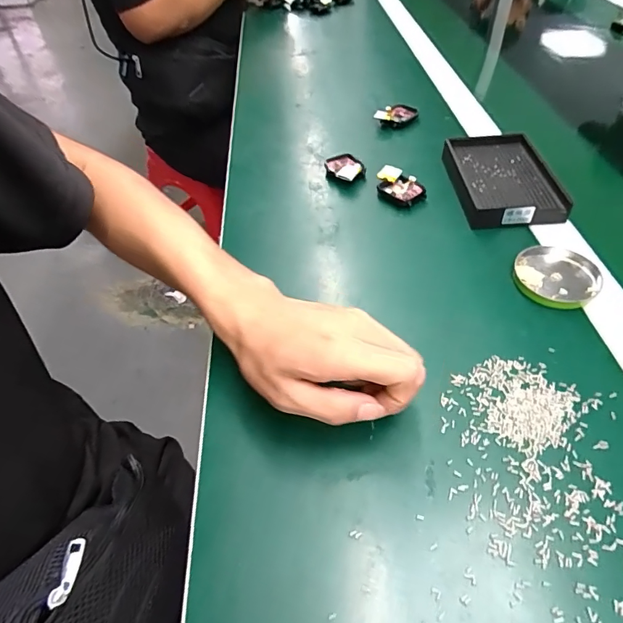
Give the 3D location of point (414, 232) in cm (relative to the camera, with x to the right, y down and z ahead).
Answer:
(10.1, -7.7, 42.6)

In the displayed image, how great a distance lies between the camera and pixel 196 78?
0.889 m

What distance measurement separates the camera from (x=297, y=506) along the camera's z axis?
10.31 inches

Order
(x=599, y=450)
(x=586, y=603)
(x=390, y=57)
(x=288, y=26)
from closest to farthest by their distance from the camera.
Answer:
(x=586, y=603)
(x=599, y=450)
(x=390, y=57)
(x=288, y=26)

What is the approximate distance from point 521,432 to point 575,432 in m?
0.034

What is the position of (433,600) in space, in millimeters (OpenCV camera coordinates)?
(64, 150, 226)

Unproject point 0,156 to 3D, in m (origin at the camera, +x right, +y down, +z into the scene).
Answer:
(-0.195, -0.097, 0.273)

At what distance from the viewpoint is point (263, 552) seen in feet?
0.813

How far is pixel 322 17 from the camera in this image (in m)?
0.877

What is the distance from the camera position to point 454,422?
0.946 feet

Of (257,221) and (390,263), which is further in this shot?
(257,221)

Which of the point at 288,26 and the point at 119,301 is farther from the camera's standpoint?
the point at 119,301

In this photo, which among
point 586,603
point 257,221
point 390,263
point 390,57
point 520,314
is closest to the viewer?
point 586,603

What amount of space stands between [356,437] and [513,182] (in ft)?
1.051

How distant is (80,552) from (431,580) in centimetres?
23.8

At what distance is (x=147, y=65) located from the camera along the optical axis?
86.3 centimetres

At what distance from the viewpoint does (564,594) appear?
22.3 centimetres

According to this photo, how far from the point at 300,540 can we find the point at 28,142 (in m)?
0.302

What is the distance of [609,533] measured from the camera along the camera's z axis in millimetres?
239

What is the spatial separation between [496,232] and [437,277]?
0.269ft

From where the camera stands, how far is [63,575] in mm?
287

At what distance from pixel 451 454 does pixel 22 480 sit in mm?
319

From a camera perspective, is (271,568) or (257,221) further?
(257,221)
